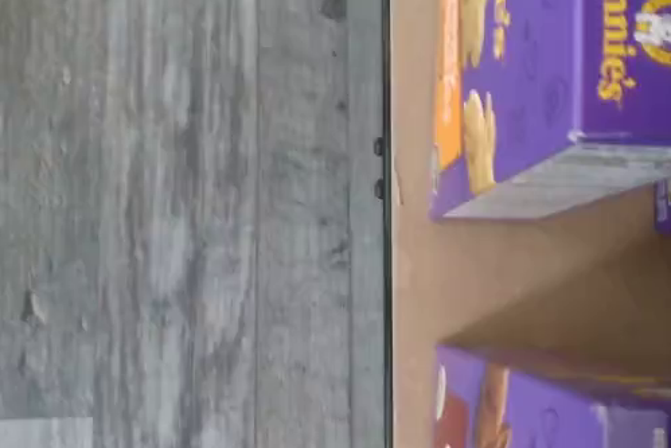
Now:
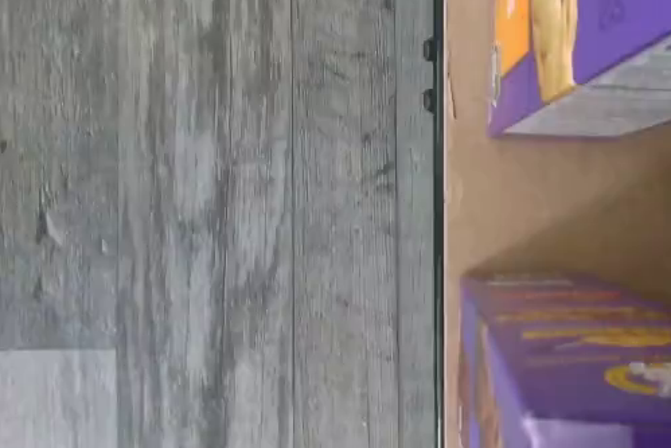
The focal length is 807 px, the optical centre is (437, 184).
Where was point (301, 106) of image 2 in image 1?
[265, 195]
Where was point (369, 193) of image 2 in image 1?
[325, 269]
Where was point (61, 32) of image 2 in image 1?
[51, 134]
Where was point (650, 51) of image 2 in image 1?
[543, 164]
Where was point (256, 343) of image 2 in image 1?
[221, 408]
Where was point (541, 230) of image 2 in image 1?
[475, 300]
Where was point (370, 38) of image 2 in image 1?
[326, 136]
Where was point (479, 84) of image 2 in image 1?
[421, 176]
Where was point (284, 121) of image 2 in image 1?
[250, 208]
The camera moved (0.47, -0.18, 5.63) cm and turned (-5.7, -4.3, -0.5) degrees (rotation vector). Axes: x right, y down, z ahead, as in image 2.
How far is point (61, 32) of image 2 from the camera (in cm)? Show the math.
Same point in image 1: (51, 134)
Lens distortion: small
With the camera's turn undone = (51, 134) rotated by (5.7, 4.3, 0.5) degrees = (120, 52)
Shift in x = 120 − 61 = 59 px
Pixels from centre = 120 − 437 = -317 px
Depth = (focal length × move right − pixels from centre × move ahead) / shift = (807 × 0.47 − (-317) × 5.63) / 59 = (379.29 − (-1784.71)) / 59 = 2164 / 59 = 36.7 cm
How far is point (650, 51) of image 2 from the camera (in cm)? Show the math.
Same point in image 1: (543, 164)
Lens distortion: small
With the camera's turn undone = (543, 164) rotated by (5.7, 4.3, 0.5) degrees = (607, 84)
Shift in x = 607 − 650 = -43 px
Pixels from centre = 607 − 437 = 170 px
Depth = (focal length × move right − pixels from centre × move ahead) / shift = (807 × 0.47 − 170 × 5.63) / (-43) = (379.29 − 957.1) / (-43) = -577.81 / (-43) = 13.4 cm
